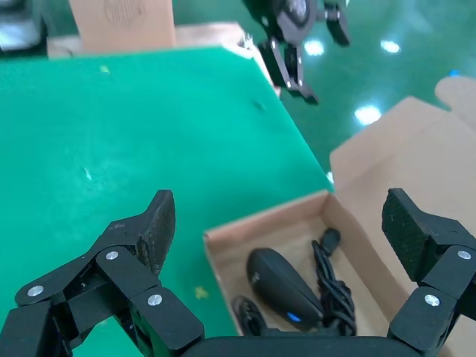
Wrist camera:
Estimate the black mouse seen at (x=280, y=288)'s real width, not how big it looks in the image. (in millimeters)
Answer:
50 mm
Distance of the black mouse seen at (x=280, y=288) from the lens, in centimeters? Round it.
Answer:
36 cm
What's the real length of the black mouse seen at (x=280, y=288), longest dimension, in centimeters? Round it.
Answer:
10 cm
